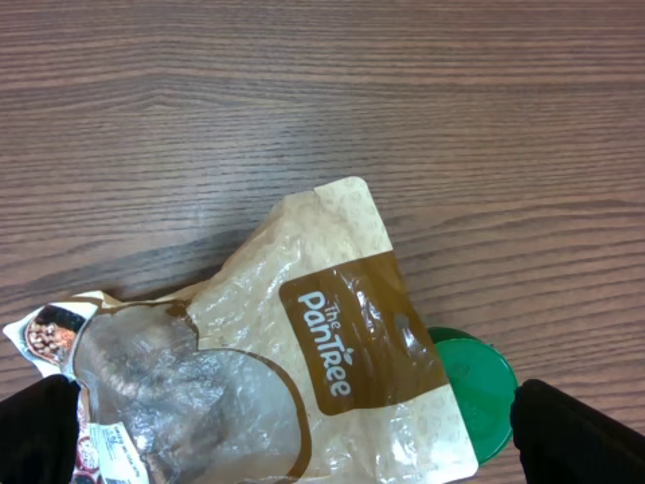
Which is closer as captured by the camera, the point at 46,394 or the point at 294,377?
the point at 46,394

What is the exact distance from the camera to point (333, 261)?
20.7 cm

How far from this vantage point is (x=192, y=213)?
0.270 m

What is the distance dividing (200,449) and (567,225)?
277 millimetres

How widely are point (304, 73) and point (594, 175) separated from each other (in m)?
0.215

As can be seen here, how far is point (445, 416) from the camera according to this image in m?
0.202

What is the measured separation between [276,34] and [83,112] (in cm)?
12.9

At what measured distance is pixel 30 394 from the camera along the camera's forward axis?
7.9 cm

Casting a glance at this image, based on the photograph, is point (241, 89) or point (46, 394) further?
point (241, 89)

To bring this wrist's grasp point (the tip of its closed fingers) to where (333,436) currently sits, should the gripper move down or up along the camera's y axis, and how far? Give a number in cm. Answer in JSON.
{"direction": "down", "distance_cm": 6.0}

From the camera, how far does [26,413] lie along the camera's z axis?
0.076 m

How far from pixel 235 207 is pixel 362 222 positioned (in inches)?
3.70

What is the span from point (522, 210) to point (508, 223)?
0.045ft

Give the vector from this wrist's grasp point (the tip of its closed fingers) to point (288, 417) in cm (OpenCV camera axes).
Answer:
(-1.4, 5.4, 12.6)

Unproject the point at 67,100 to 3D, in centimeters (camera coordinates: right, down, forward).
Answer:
(-15.5, -8.6, 25.7)

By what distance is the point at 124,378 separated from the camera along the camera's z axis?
0.723 ft

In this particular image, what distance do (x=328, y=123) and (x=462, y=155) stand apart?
94mm

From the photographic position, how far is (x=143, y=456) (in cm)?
22.6

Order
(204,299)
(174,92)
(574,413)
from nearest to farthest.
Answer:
1. (574,413)
2. (204,299)
3. (174,92)

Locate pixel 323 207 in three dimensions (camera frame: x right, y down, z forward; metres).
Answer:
(0.000, -0.017, 0.218)

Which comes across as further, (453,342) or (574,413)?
(453,342)

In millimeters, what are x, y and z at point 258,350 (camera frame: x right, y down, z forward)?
(-33, 55, 221)

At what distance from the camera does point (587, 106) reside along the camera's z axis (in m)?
0.311

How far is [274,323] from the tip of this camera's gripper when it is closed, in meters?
0.124

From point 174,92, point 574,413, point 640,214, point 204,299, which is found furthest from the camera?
point 640,214

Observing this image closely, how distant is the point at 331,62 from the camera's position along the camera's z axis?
282mm

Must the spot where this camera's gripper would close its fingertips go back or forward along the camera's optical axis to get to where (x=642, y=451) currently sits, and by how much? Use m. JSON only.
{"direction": "back", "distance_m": 0.029}
